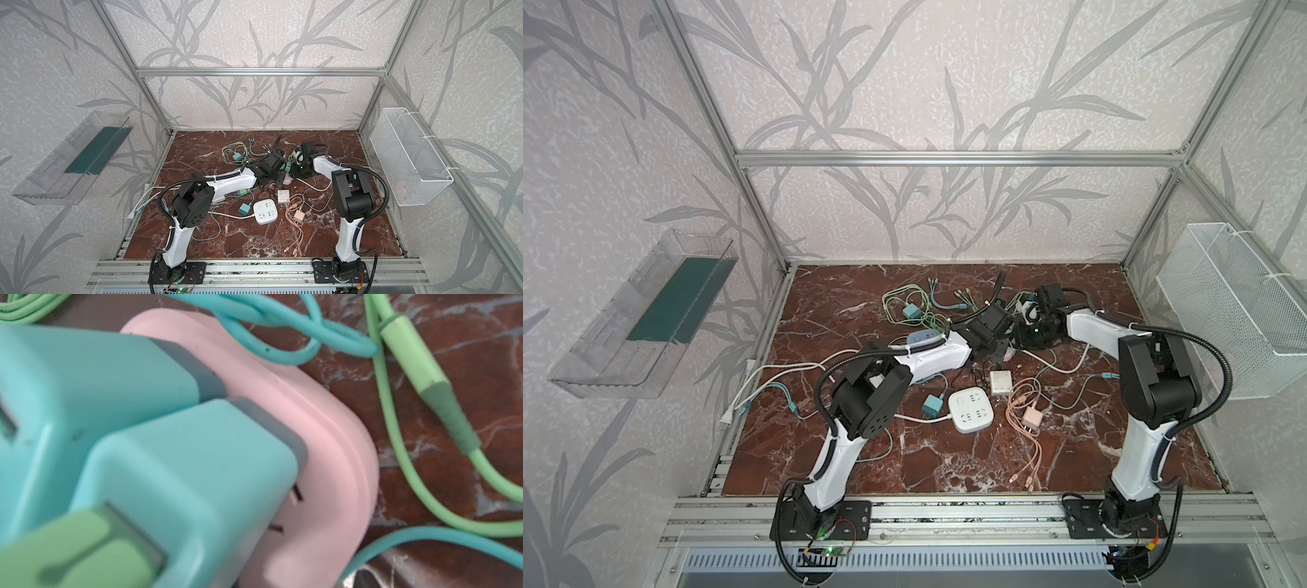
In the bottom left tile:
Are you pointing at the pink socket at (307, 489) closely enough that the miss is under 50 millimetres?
yes
